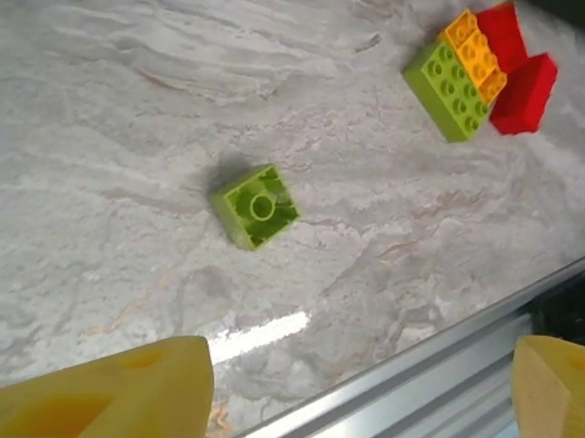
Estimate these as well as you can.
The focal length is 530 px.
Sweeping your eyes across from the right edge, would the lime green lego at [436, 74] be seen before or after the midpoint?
Before.

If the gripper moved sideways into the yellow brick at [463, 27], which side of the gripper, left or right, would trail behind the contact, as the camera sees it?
Left.

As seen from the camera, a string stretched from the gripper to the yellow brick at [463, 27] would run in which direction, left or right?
Right.

